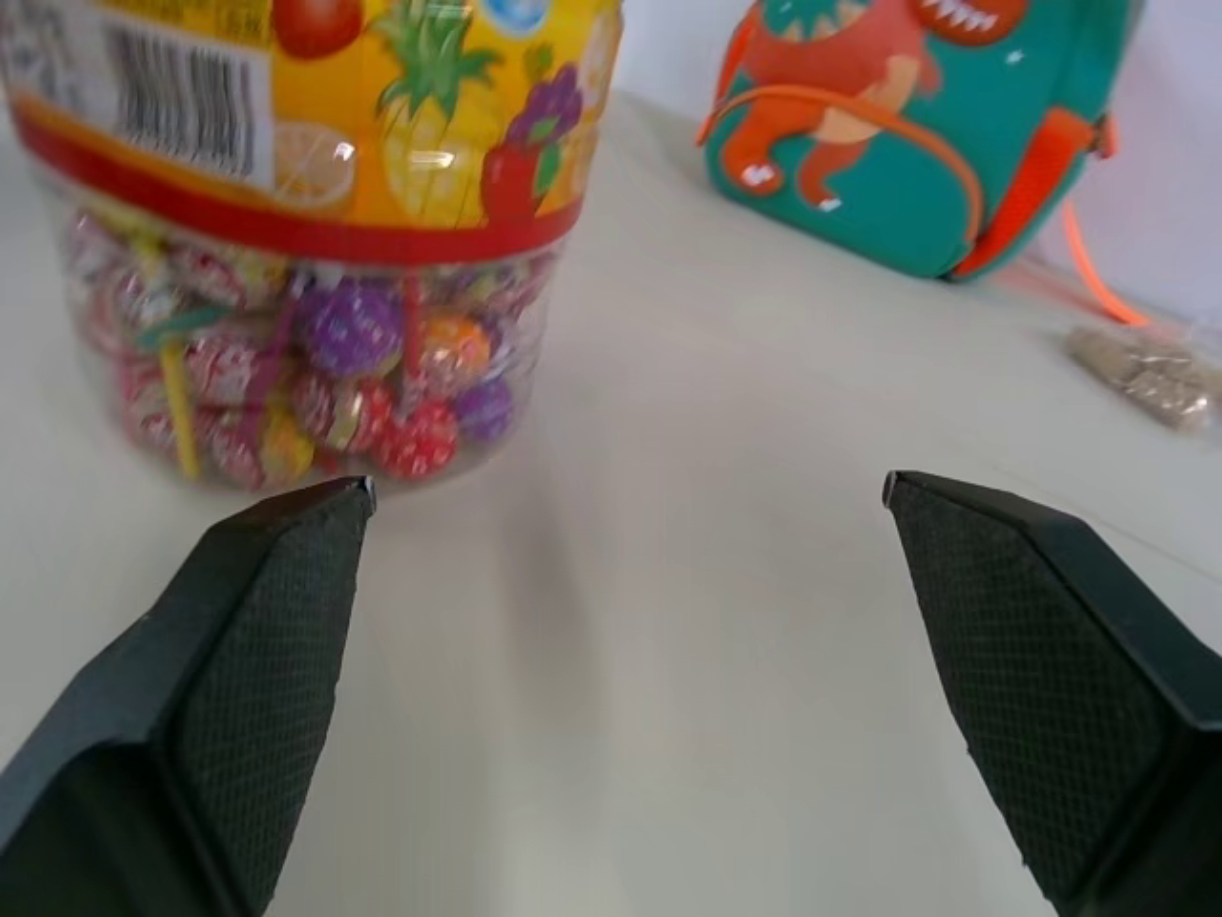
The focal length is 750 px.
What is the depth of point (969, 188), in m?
0.471
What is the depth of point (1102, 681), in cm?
6.2
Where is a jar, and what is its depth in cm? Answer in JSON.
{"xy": [314, 232], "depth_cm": 15.6}
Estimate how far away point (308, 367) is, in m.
0.185
